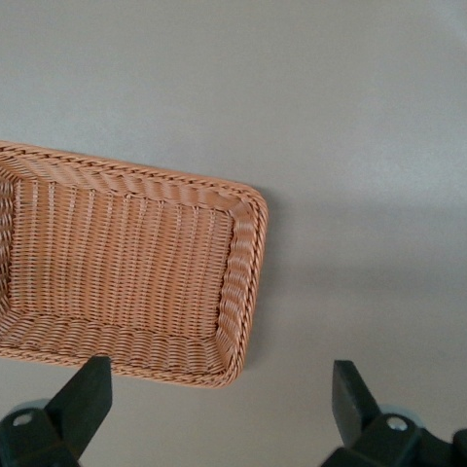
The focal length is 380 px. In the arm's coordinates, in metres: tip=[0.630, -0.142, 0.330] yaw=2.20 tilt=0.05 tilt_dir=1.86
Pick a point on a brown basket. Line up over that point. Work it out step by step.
Brown basket: at (248, 253)
Where the gripper would land: (226, 260)
Offset right in the image: about 0.026 m
Offset up in the image: about 0.014 m
Image right, in the arm's axes = (cos(yaw), sin(yaw)) = (cos(2.20), sin(2.20)) = (-0.589, 0.808)
Image up, in the arm's axes = (-sin(yaw), cos(yaw)) = (-0.808, -0.589)
Move = offset right * image right + offset up * image up = 0.026 * (-0.589, 0.808) + 0.014 * (-0.808, -0.589) = (-0.027, 0.013) m
New position = tip + move = (0.630, -0.142) + (-0.027, 0.013) = (0.603, -0.129) m
Distance to move = sqrt((-0.027)^2 + 0.013^2) = 0.030 m
Lined up before moving (within 0.02 m)? 0.030 >= 0.02, so no
